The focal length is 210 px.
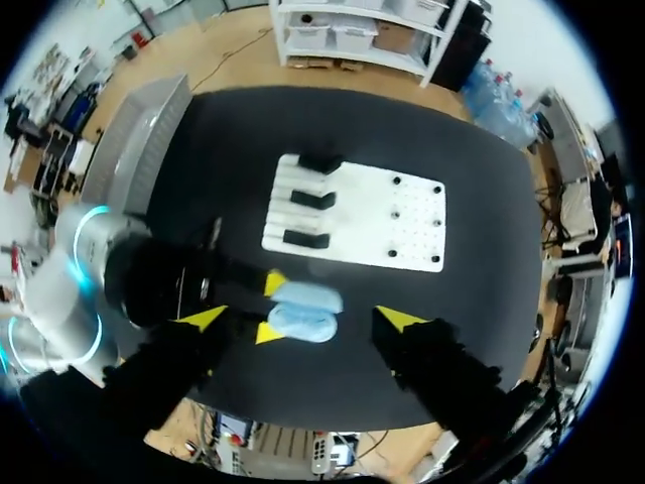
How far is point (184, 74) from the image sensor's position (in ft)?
1.03

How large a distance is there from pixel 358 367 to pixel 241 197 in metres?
0.34

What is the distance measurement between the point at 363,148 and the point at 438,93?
65.24 inches

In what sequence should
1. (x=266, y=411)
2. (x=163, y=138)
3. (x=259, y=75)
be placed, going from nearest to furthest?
(x=266, y=411), (x=163, y=138), (x=259, y=75)

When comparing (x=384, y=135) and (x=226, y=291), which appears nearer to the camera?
(x=226, y=291)

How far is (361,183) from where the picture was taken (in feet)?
1.08

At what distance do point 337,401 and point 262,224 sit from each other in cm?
33.0

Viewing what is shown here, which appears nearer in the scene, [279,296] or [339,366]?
[279,296]

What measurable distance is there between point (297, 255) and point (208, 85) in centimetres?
183.2

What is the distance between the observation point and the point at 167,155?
36.3cm

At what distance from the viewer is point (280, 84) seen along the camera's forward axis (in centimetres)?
127.0

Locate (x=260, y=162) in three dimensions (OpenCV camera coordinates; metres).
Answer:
(-0.085, -0.126, 0.348)

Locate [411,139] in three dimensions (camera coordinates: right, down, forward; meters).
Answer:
(0.194, -0.183, 0.345)

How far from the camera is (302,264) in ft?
1.05

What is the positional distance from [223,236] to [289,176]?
0.479ft

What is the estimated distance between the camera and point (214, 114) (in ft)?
1.23

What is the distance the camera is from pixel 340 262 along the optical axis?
317mm

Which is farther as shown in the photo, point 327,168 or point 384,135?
point 384,135

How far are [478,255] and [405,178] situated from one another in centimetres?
20.3

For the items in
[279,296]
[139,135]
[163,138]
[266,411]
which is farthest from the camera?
[139,135]

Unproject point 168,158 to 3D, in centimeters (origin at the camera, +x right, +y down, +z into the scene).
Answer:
(-30.2, -16.4, 36.2)

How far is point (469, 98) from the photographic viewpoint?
1.12 m

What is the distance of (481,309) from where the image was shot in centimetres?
29.0
